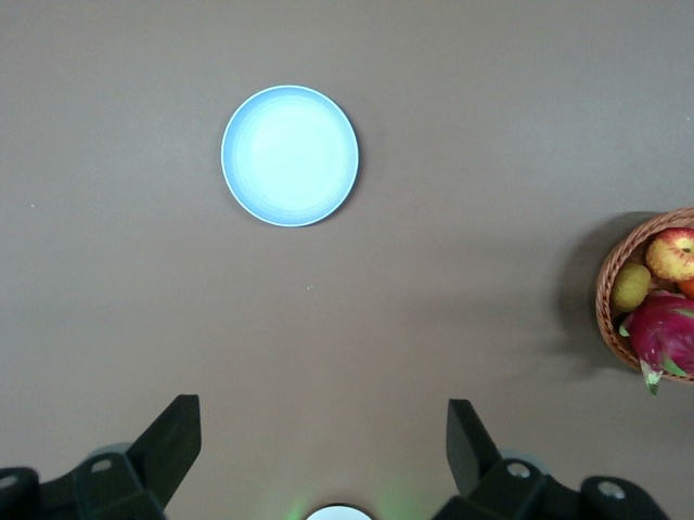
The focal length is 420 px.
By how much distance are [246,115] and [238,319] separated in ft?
1.021

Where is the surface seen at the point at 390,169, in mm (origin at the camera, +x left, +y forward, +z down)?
(-60, 623, -141)

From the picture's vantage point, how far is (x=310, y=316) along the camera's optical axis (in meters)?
0.666

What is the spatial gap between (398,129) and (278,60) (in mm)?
200

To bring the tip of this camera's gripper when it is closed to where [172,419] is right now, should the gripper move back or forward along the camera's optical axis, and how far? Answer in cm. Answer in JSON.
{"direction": "back", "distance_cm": 3.4}

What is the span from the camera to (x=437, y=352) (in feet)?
2.190

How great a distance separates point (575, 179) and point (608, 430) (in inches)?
16.18

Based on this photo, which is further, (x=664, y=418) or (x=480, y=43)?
(x=664, y=418)

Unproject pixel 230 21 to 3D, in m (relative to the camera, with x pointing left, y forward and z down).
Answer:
(0.172, 0.597, -0.350)

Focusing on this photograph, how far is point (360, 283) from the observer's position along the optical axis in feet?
2.145

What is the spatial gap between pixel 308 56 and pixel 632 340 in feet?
1.987

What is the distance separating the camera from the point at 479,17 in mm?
585

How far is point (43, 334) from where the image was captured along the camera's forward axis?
68.8 cm

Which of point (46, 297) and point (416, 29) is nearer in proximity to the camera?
point (416, 29)

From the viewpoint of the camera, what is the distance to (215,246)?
0.653 m

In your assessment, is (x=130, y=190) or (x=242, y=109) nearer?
(x=242, y=109)

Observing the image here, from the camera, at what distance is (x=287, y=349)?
676 mm

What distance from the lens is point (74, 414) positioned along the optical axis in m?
0.710

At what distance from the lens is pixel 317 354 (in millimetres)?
676

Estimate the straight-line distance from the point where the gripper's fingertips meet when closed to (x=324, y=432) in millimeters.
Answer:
577

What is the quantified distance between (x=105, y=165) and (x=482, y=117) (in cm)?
56.9

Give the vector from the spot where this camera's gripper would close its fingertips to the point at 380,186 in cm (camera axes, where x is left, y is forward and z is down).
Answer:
(-5.5, 46.4, -17.9)

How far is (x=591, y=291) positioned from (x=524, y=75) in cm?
33.9

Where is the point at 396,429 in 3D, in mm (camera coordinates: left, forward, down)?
(-76, 692, 272)

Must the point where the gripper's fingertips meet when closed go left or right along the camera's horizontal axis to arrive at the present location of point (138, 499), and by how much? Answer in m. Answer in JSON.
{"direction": "left", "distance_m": 0.033}
